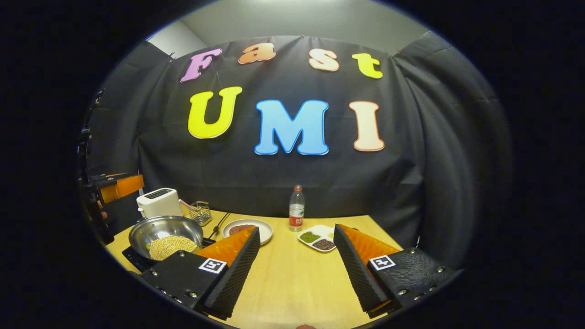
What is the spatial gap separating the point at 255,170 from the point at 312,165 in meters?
0.244

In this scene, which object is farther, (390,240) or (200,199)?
(200,199)

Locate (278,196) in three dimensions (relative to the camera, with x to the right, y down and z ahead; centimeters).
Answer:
(-6.5, 13.9, 62.3)

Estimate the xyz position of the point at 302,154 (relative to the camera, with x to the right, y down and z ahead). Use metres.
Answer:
(0.037, -0.065, 0.605)

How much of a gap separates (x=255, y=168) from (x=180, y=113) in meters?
0.561

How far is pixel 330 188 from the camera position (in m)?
0.617

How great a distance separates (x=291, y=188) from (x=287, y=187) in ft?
0.058

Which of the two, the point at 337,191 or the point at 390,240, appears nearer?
the point at 390,240

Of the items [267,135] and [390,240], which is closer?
[390,240]

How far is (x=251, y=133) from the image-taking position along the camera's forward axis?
59.7cm

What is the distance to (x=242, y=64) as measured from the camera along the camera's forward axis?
1.858 ft

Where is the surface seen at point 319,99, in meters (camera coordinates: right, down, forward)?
(0.116, -0.350, 0.591)

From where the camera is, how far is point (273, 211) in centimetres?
63.0

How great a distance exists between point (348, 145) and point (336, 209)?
13.11 inches

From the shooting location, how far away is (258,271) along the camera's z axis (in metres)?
0.293

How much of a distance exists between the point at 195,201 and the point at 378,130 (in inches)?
39.41

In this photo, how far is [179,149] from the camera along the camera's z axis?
0.585 meters

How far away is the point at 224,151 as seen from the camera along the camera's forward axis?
0.602 metres

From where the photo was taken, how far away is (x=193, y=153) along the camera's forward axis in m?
0.596

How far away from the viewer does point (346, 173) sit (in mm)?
608

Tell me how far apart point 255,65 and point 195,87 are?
357mm
